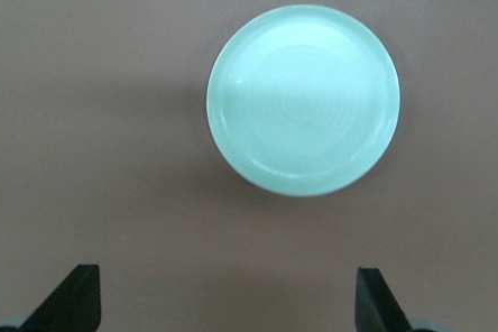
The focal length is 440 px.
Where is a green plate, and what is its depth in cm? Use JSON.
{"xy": [304, 93], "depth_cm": 42.6}
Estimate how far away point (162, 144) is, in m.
0.439
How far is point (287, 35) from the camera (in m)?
0.416
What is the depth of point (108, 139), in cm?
43.8
